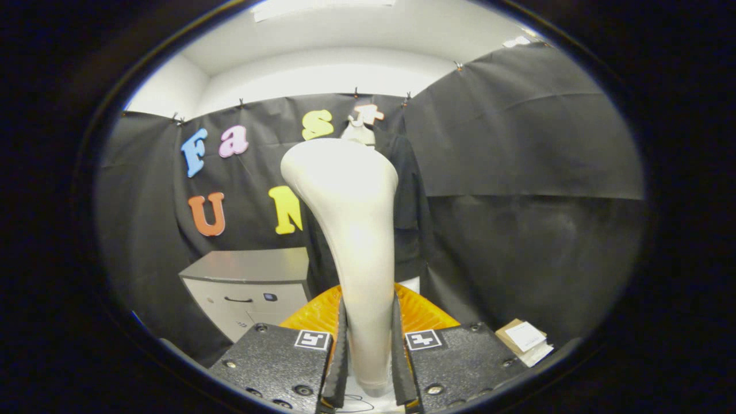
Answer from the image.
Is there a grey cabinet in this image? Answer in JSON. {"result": true}
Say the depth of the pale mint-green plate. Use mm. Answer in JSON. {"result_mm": null}
